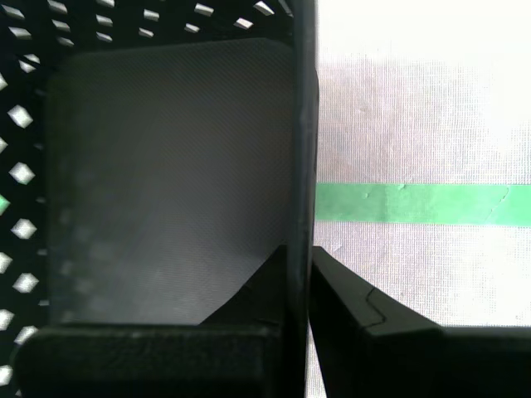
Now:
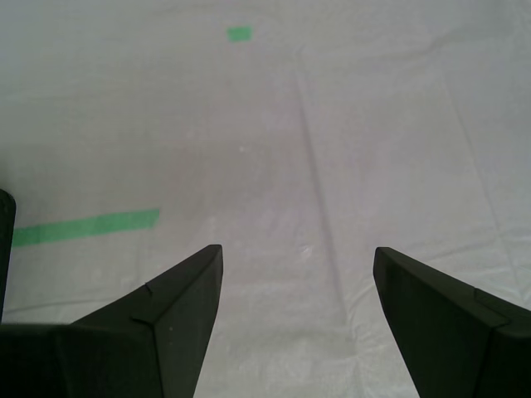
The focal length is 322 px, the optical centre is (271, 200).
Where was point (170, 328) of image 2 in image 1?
on the gripper
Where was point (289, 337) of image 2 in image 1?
out of view
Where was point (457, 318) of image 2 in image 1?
on the gripper
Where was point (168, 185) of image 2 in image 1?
out of view
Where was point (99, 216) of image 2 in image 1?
[518, 186]
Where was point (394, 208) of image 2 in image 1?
out of view
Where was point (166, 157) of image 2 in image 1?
out of view
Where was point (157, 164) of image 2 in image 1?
out of view
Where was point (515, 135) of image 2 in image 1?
out of view
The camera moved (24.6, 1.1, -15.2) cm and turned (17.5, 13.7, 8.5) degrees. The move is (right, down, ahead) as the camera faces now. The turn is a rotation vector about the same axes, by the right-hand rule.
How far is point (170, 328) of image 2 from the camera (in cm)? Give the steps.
Same point in image 1: it moves with the camera, so can't triangulate
Estimated depth ≈ 6.3 cm
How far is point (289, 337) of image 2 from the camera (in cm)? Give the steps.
Same point in image 1: out of view, so can't triangulate
Estimated depth ≈ 29.2 cm
